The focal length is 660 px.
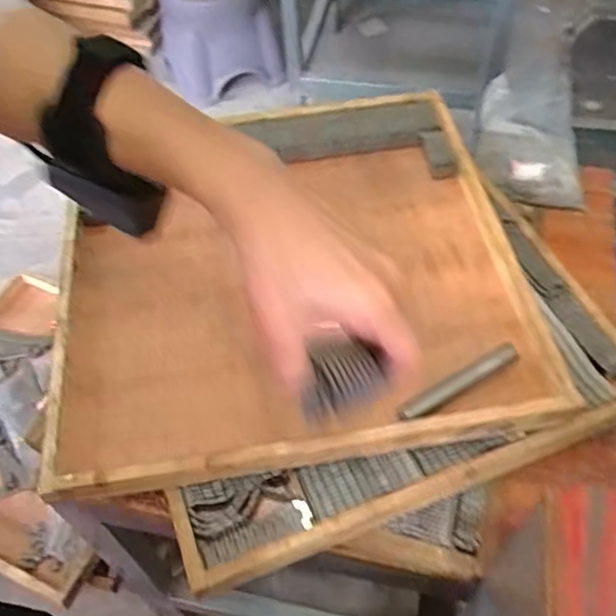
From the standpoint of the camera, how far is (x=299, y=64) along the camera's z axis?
156.9cm

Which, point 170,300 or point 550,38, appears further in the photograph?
point 550,38

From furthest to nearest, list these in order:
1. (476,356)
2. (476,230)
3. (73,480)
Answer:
(476,230), (476,356), (73,480)

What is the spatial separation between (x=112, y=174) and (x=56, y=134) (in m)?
0.03

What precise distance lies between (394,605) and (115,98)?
85.3 cm

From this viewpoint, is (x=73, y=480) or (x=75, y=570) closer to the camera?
(x=73, y=480)

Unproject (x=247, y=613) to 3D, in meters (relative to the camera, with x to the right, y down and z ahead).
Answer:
(-0.076, 0.385, 0.827)

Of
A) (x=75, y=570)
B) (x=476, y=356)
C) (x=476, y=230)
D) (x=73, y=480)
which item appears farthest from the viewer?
(x=75, y=570)

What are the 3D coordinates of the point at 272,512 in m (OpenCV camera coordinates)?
(-0.027, 0.157, 0.505)

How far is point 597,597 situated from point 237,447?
26.4 cm

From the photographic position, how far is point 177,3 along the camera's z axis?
1633mm

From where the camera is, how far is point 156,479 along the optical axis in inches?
18.77

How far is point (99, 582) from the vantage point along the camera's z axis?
0.81 meters

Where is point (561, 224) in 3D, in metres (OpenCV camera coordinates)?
(0.284, -0.093, 0.734)

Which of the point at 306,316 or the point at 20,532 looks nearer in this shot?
the point at 306,316

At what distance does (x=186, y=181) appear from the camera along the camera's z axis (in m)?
0.32

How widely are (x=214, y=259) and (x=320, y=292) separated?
1.033ft

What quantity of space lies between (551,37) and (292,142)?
0.28m

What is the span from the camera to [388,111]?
0.71 metres

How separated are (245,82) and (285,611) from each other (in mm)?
1409

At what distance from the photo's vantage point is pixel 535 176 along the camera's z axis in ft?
2.35

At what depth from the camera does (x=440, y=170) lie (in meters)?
0.67

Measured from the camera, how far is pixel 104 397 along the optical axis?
1.761ft
